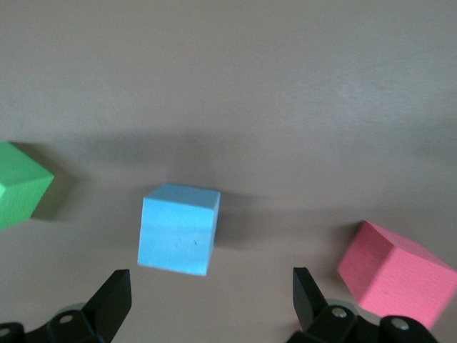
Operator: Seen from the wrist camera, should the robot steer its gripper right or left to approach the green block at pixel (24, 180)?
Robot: left
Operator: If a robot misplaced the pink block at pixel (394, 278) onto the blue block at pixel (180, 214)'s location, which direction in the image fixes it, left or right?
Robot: right
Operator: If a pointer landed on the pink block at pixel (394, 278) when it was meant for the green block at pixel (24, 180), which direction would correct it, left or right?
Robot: left
